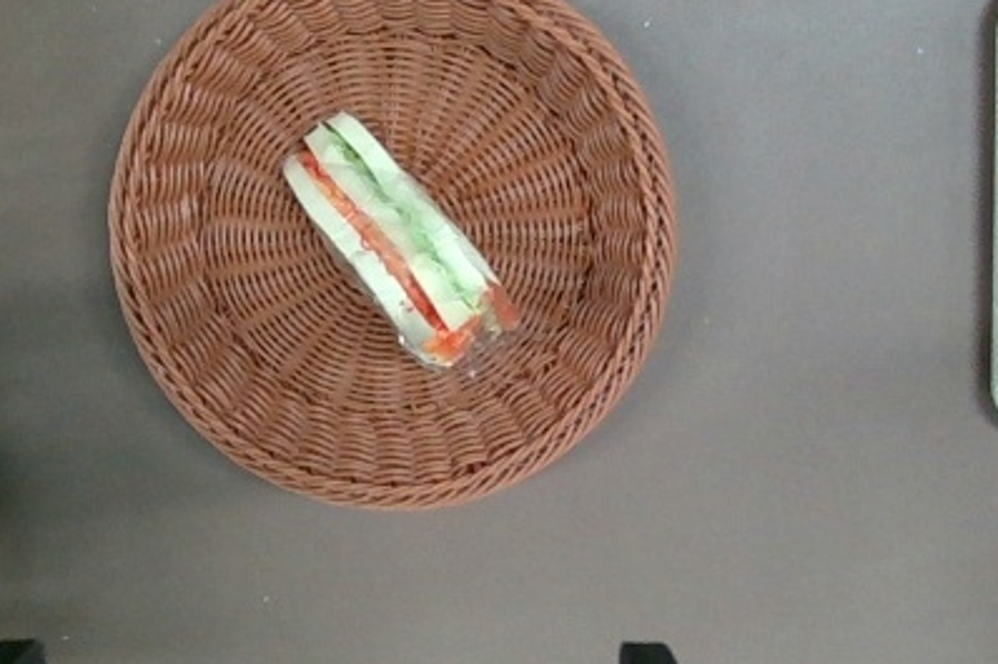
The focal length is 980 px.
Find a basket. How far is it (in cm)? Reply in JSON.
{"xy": [181, 306], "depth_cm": 54.2}
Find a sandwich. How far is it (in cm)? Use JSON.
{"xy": [397, 241], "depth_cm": 46.0}
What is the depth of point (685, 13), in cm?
52.0
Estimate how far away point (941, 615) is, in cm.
60.0
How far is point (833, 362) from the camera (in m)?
0.564
